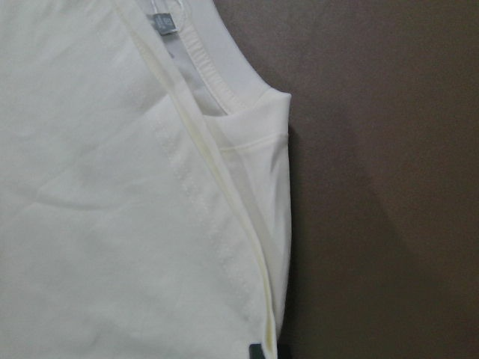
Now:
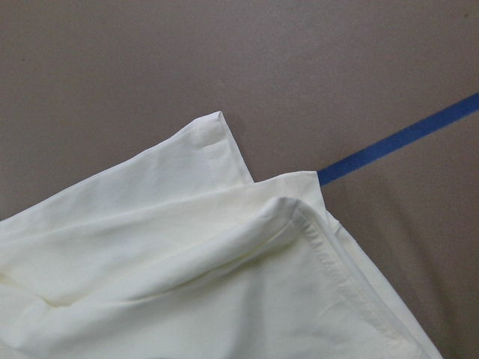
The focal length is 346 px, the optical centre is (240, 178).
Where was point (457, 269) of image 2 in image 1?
out of view
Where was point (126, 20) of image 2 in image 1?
out of view
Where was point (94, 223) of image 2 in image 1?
out of view
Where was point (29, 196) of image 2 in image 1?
out of view
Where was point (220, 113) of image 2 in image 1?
out of view
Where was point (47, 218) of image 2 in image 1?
out of view
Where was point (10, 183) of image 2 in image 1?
out of view
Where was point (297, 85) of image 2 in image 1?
out of view
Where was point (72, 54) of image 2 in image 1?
out of view
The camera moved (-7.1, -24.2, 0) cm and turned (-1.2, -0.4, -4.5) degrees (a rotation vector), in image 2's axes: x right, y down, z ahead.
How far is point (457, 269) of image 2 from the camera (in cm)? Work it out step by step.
Same point in image 1: out of view, so can't triangulate
Depth by eye ≈ 20.8 cm
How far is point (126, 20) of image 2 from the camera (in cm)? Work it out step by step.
Same point in image 1: out of view, so can't triangulate
Depth by eye ≈ 25.6 cm
